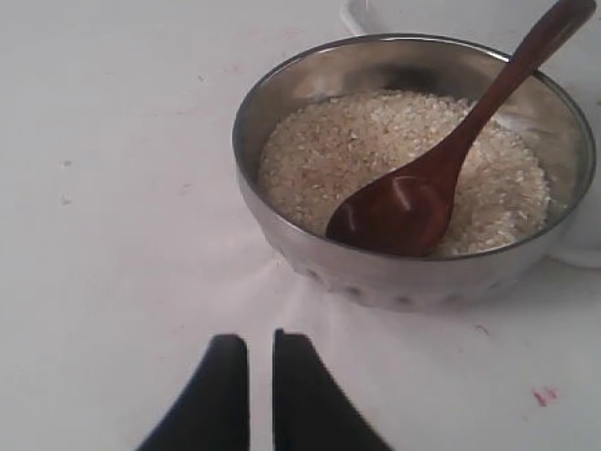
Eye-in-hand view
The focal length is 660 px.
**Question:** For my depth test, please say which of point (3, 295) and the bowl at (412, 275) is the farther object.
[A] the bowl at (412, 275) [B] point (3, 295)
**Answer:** B

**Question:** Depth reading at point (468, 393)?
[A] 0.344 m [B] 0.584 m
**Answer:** A

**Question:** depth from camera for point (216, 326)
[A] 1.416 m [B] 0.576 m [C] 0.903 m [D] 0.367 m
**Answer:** D

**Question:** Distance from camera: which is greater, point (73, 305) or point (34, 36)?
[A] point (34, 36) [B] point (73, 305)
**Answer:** A

